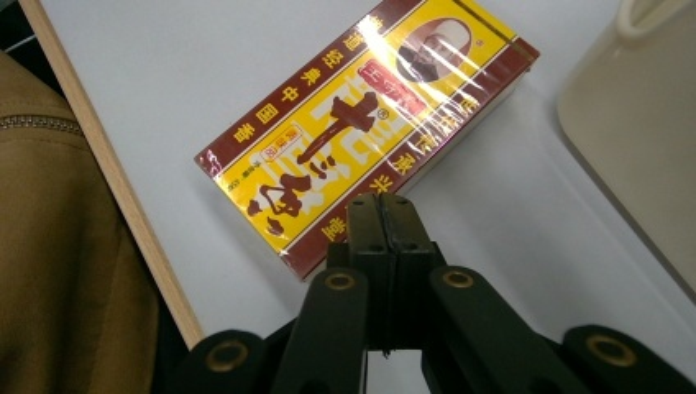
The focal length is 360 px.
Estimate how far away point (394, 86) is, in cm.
13.1
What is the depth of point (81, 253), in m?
0.188
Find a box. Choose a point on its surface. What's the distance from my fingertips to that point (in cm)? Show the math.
Where the fingertips would meet: pixel (375, 218), depth ~ 11.2 cm
Box: pixel (366, 117), depth ~ 12.9 cm
Forward = object depth - fingertip depth = 12.9 - 11.2 = 1.7 cm
Right of the fingertips ~ -0.2 cm
Down from the fingertips ~ -3.5 cm
Distance = sqrt(forward**2 + right**2 + down**2) = sqrt(1.7**2 + (-0.2)**2 + (-3.5)**2) = 3.9 cm
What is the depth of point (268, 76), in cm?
16.1
